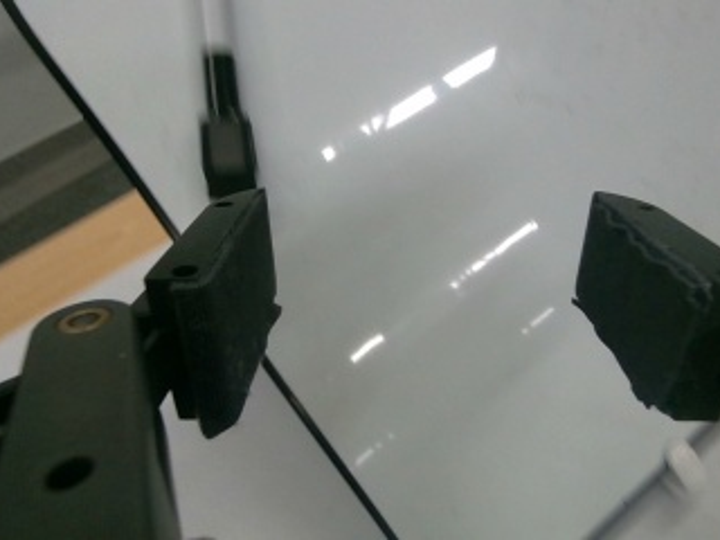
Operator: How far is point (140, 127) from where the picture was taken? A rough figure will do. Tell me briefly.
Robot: The z-distance from the camera to point (140, 127) is 16 cm.
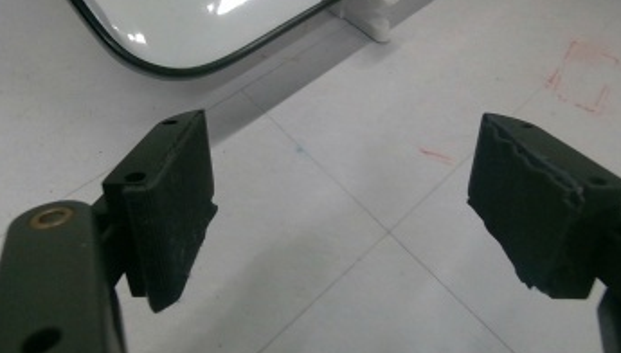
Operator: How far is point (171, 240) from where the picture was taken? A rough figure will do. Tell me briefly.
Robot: The z-distance from the camera to point (171, 240) is 8 cm.
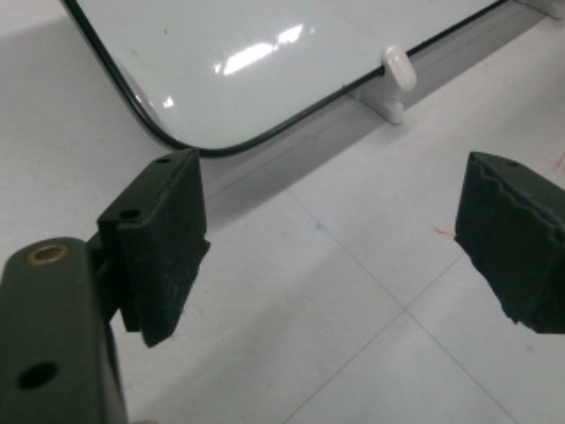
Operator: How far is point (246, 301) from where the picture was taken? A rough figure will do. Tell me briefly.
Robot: The z-distance from the camera to point (246, 301) is 15 cm.
